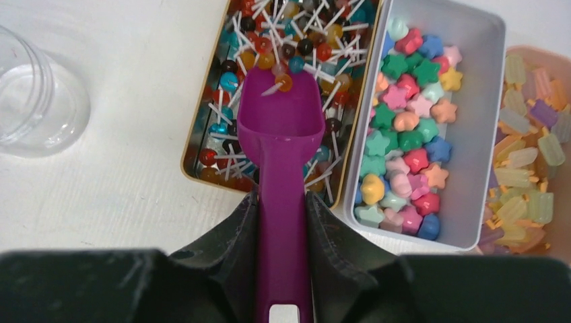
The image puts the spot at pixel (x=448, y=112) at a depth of twenty-six centimetres.
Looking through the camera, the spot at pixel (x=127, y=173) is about twenty-four centimetres away.
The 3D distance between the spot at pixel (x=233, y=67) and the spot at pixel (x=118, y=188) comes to fourteen centimetres.
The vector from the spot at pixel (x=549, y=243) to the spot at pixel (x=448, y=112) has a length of fourteen centimetres.
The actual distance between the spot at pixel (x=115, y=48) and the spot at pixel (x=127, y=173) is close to eleven centimetres.
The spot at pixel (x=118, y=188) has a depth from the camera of twenty-four centimetres.
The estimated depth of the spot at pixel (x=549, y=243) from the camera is twenty-five centimetres.
